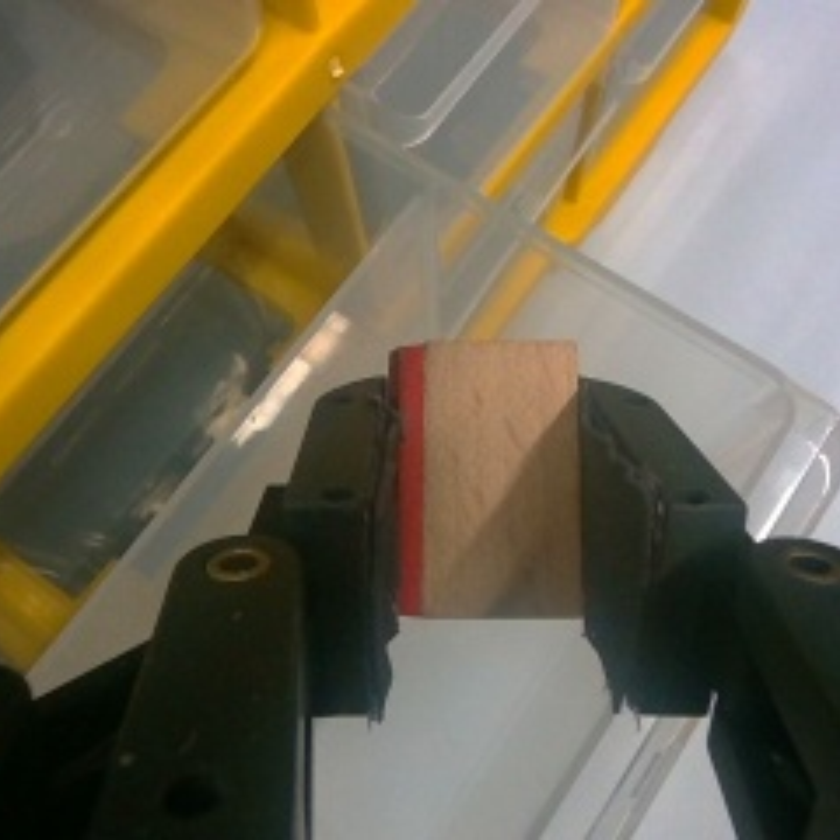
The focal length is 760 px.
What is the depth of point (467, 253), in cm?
13.4
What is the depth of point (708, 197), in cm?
34.4
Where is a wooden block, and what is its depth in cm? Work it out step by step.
Location: (484, 393)
Endpoints: (484, 343), (490, 612)
Size in pixels = sqrt((490 - 484)^2 + (612 - 343)^2) = 269 px
Actual size ≈ 3.1 cm
Distance from the camera = focal length * actual size / size in pixels = 760 * 3.1 / 269 = 8.8 cm
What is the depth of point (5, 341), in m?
0.105
